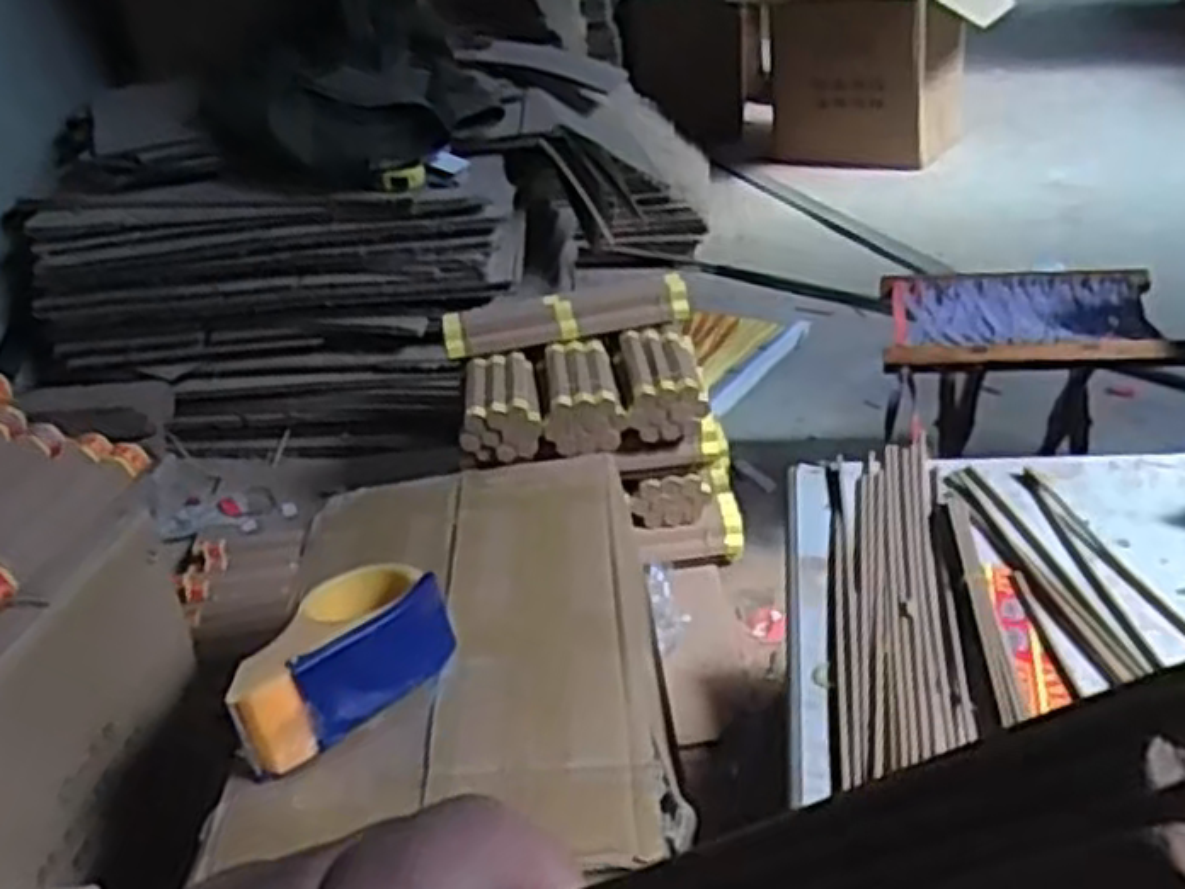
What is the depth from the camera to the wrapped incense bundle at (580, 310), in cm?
147.4
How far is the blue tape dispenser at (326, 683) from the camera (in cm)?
71.5
